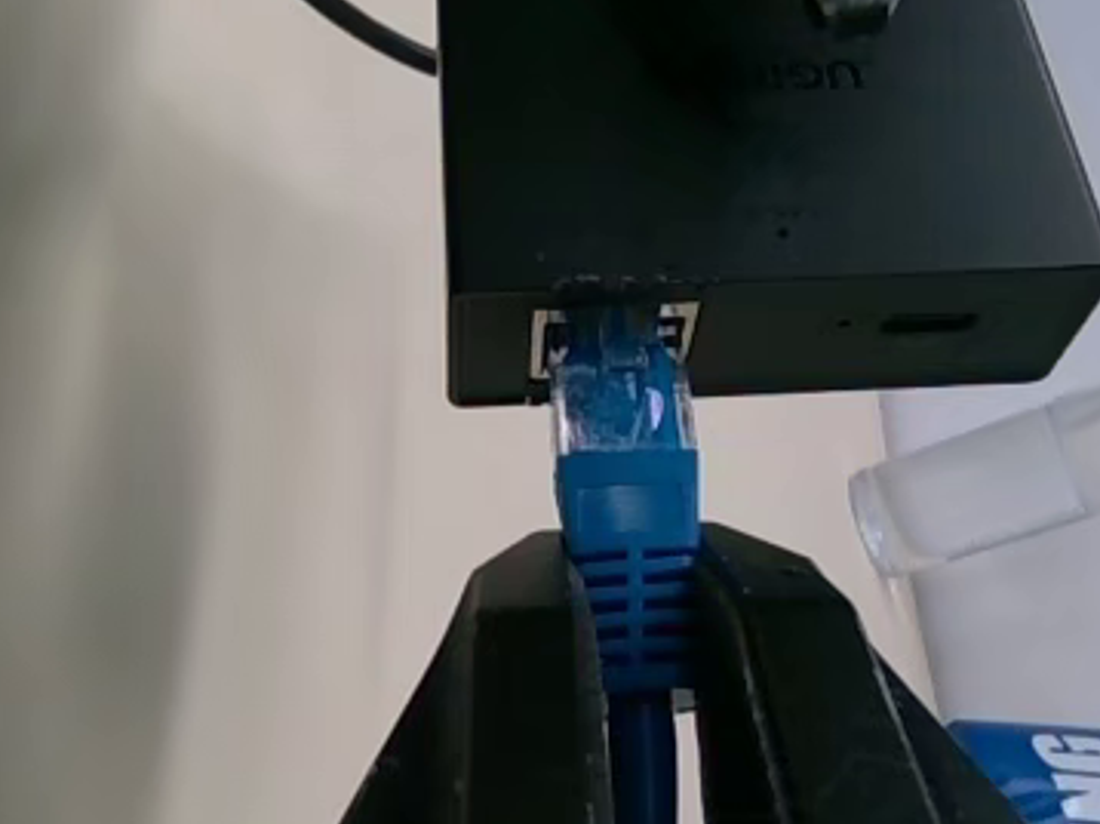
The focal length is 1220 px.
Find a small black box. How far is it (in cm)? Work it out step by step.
Position in the image: (852, 213)
Opposite edges: (446, 164), (1069, 138)
Apparent span = sqrt((1069 - 446)**2 + (164 - 138)**2) = 624 px
Physical span ~ 5.9 cm
Depth = focal length * physical span / apparent span = 1220 * 5.9 / 624 = 11.5 cm
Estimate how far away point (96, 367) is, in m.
0.218
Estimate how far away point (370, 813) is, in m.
0.069
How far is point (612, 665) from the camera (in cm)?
9.0
